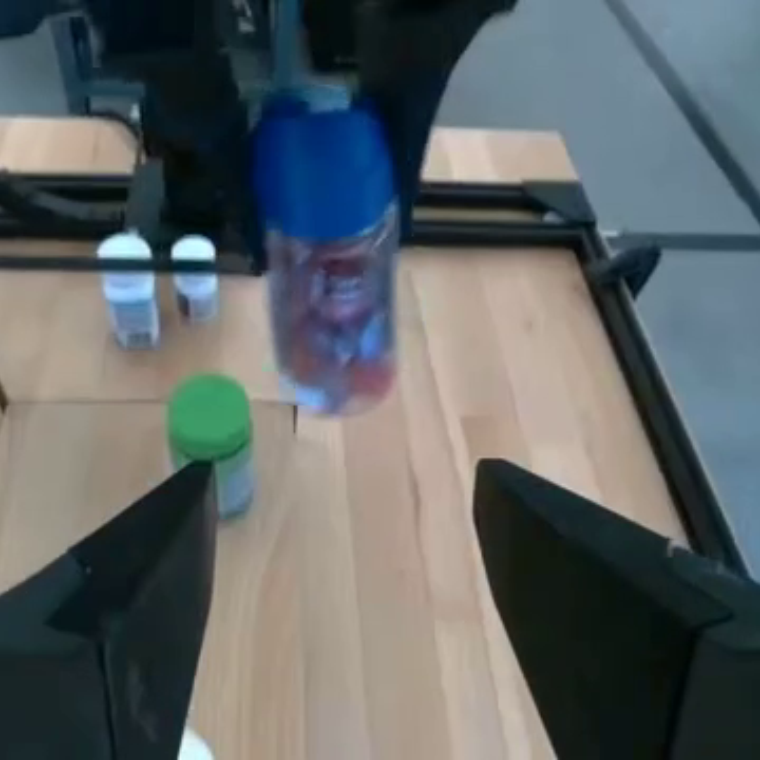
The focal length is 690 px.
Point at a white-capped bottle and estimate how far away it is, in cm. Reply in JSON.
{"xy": [129, 286], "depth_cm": 51.7}
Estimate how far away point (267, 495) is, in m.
0.444
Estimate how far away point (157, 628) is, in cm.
7.1
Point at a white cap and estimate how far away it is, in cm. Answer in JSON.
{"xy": [195, 250], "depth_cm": 54.0}
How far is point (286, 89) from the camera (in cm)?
18.3
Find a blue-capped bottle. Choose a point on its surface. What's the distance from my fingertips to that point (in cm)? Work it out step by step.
Where the fingertips would meet: at (359, 494), depth ≈ 10.9 cm
Blue-capped bottle: at (321, 150), depth ≈ 17.7 cm
Forward = object depth − fingertip depth = 17.7 − 10.9 = 6.8 cm
Right of the fingertips ≈ -0.3 cm
Down from the fingertips ≈ -7.7 cm
Total distance = √(forward² + right² + down²) = √(6.8² + (-0.3)² + (-7.7)²) = 10.3 cm
